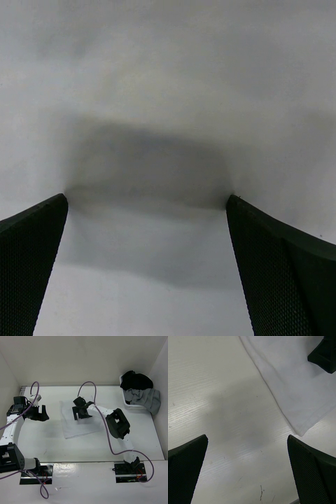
Question: What depth does the camera see the white fabric near (150, 84) at? Use cm.
Answer: 13

Question: Which one is closer to the lens, the spot at (234, 243) or the spot at (82, 252), in this image?
Answer: spot at (234, 243)

Question: Does the camera see the spot at (326, 264) at a greater distance than the spot at (288, 128)? Yes or no?
Answer: no

Question: The spot at (60, 324) — depth? Use cm.
Answer: 18

Question: I want to know how far the spot at (324, 189) is from the camera. Use cm.
Answer: 15

Question: Compute the depth of the spot at (148, 200) in camera coordinates. Use cm.
Answer: 15

Question: How long would a straight line from the white fabric near (150, 84) to the spot at (148, 200) be? Use cm.
Answer: 6

